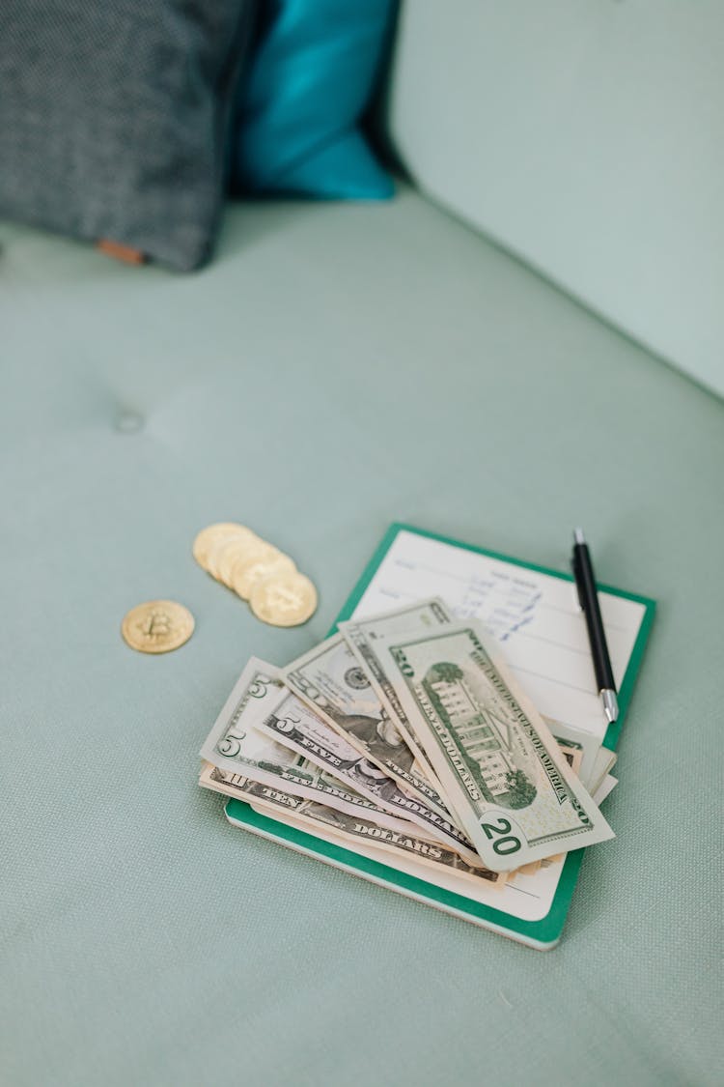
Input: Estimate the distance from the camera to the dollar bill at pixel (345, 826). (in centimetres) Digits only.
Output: 66
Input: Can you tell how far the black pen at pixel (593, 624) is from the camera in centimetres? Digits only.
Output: 74
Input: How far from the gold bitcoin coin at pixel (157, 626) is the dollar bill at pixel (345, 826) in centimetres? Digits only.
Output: 16
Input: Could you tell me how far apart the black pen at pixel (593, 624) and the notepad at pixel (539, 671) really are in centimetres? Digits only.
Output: 4
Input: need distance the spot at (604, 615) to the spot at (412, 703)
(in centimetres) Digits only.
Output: 13
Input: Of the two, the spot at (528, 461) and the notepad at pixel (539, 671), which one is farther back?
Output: spot at (528, 461)
